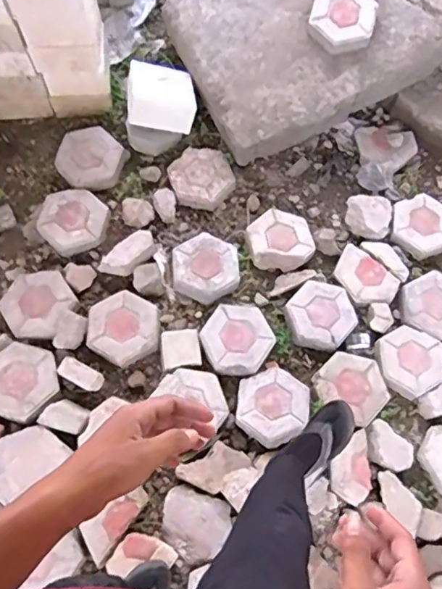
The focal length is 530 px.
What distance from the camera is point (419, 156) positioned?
1867 millimetres

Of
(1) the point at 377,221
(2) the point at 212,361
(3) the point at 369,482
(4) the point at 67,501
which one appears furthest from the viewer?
(1) the point at 377,221

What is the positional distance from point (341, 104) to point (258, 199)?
400 mm

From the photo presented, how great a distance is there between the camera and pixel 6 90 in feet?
5.79

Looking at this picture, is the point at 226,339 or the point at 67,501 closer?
the point at 67,501

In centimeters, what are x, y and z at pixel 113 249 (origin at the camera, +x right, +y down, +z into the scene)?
(-33.0, -13.8, 164.6)

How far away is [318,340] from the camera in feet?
5.18

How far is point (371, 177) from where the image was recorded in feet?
6.01

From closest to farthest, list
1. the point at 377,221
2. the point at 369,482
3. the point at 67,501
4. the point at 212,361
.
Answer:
the point at 67,501 < the point at 369,482 < the point at 212,361 < the point at 377,221

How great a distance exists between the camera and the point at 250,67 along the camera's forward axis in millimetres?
1743

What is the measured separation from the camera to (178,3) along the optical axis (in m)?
1.81

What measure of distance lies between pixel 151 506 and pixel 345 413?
1.881 ft

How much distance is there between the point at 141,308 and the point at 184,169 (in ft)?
1.66

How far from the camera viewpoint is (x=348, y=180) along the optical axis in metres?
1.84

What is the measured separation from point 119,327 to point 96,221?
14.11 inches

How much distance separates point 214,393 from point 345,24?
1.20 m

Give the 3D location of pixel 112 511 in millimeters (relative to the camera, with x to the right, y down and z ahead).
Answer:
(-274, 549, 1345)

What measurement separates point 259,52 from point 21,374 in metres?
1.26

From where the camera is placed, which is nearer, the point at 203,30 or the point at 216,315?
the point at 216,315

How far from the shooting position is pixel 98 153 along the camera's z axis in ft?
5.80

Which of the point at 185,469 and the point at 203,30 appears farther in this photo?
the point at 203,30

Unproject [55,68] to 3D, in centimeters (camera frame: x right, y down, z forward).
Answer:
(-52.5, -71.7, 171.5)

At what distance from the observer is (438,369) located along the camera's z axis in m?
1.56
